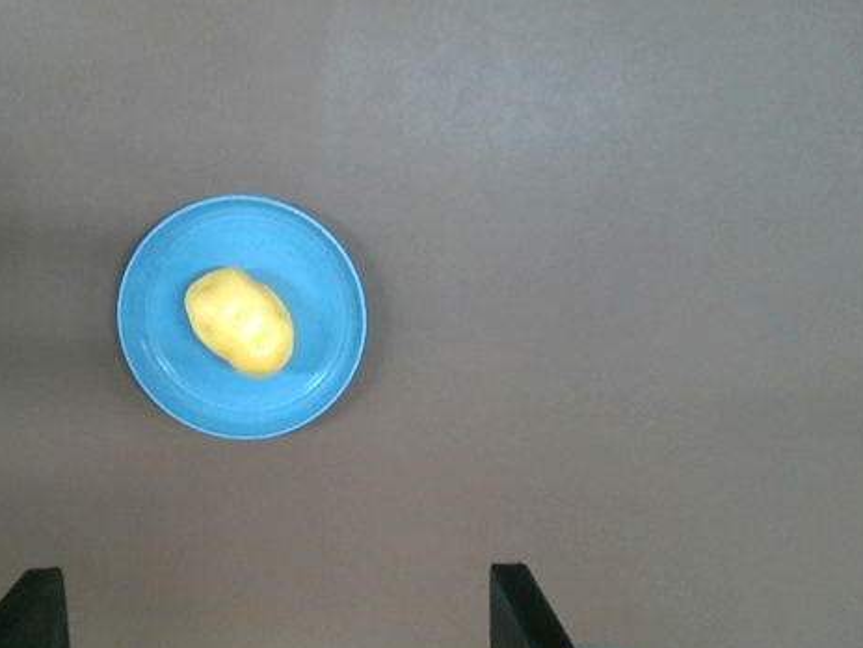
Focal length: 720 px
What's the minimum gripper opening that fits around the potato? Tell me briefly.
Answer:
Approximately 0.065 metres.
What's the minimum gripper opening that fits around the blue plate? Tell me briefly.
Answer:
Approximately 0.197 metres.
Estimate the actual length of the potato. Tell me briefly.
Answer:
Roughly 0.091 metres at its longest.
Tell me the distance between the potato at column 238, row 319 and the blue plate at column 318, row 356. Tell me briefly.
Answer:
About 0.081 metres.
